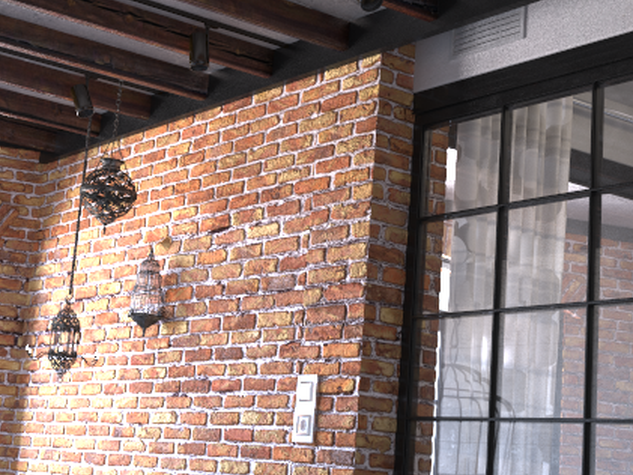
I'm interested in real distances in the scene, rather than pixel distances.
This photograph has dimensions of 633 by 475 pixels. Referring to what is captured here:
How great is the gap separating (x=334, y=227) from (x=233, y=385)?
33.7 inches

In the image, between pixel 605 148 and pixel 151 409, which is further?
pixel 151 409

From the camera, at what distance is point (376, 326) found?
502 cm

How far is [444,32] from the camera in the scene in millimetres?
4894

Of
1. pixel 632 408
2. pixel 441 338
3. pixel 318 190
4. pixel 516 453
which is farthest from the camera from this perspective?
pixel 318 190

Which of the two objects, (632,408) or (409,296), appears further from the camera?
(409,296)

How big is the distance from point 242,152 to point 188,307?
74 centimetres

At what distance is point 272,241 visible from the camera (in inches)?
218

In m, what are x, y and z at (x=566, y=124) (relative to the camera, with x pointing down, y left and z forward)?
(-0.39, -0.85, 4.63)

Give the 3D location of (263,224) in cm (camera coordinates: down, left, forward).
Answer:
(-5, 22, 562)

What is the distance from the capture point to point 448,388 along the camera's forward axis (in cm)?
486

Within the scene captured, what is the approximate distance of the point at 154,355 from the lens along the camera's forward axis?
615cm

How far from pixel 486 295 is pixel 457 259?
21cm

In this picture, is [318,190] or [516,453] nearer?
[516,453]

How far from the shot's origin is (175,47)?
5394mm

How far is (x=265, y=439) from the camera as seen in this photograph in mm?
5346

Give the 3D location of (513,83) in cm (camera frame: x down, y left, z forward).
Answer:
(-56, -71, 483)

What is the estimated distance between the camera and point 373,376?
500 centimetres

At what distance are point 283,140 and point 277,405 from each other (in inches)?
43.9

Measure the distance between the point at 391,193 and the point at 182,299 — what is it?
134cm

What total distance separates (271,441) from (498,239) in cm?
127

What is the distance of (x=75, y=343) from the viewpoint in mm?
6273

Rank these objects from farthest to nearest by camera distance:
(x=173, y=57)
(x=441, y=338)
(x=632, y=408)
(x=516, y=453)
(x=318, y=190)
(x=173, y=57) → (x=318, y=190) → (x=441, y=338) → (x=516, y=453) → (x=632, y=408)
